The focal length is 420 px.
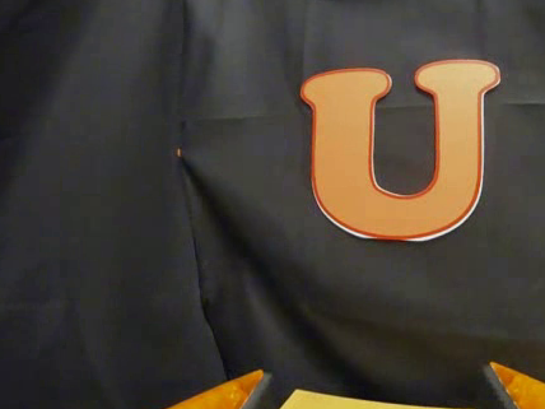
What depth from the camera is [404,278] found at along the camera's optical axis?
565 mm

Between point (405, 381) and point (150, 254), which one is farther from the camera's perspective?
point (150, 254)

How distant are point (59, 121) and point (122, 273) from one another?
0.349 metres

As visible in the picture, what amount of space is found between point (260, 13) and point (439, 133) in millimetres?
446

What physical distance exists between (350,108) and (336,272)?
0.294 m

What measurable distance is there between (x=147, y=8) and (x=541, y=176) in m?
0.808

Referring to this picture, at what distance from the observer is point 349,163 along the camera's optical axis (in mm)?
613

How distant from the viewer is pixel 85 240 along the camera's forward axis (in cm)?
72.5

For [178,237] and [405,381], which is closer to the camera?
[405,381]

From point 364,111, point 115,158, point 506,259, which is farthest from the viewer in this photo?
point 115,158

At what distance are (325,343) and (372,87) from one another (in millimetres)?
505

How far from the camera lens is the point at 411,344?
0.575m

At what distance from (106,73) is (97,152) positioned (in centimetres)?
17.2

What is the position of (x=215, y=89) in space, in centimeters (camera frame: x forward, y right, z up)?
(75.4, -11.9, 24.8)

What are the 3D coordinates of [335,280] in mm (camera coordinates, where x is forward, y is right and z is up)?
(628, 97, -139)

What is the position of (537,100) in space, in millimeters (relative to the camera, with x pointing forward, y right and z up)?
(428, 337, 162)

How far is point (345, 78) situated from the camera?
2.032ft

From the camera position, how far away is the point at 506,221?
1.550 feet

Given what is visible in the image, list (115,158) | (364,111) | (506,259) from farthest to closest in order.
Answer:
1. (115,158)
2. (364,111)
3. (506,259)

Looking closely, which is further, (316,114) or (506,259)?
(316,114)

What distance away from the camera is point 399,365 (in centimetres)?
60.5

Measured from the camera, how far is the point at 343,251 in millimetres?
620

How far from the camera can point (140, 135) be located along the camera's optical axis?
76.2cm
